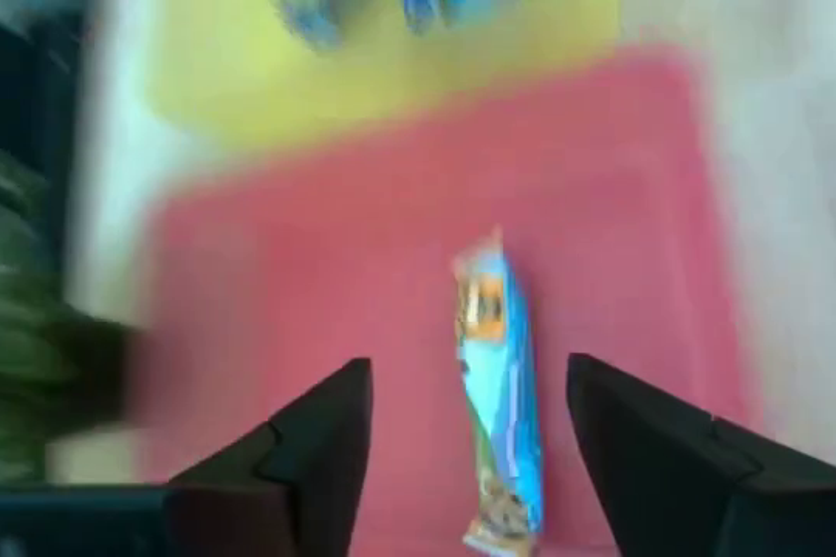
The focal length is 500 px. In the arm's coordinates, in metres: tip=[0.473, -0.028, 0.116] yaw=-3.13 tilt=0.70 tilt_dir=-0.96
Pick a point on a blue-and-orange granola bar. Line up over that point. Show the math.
Blue-and-orange granola bar: at (494, 410)
Spot straight below the gripper: (562, 380)
Offset right in the picture ~ -0.020 m
Offset up in the picture ~ -0.012 m
Picture right, in the arm's axes = (cos(yaw), sin(yaw)) = (cos(-3.13), sin(-3.13)) = (-1.000, -0.012)
Picture up, in the arm's axes = (-sin(yaw), cos(yaw)) = (0.012, -1.000)
Move = offset right * picture right + offset up * picture up = -0.020 * (-1.000, -0.012) + (-0.012) * (0.012, -1.000) = (0.020, 0.012) m
Target = tip + move = (0.473, -0.028) + (0.020, 0.012) = (0.493, -0.016) m
Length of the move = sqrt(0.020**2 + 0.012**2) = 0.023 m
Lined up before the move (within 0.02 m)? 0.023 >= 0.02, so no
